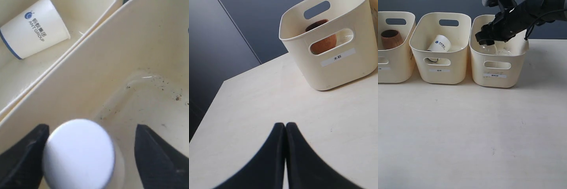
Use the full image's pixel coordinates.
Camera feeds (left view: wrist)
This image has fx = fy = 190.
**Question:** What direction, left or right, puts the gripper in line with the white paper cup seen at x=34, y=28?
(A) left
(B) right
**Answer:** A

**Question:** Suppose you drive the end effector forward by 10 cm. Would you still come up short of the white paper cup seen at x=34, y=28?
(A) No
(B) Yes
**Answer:** B

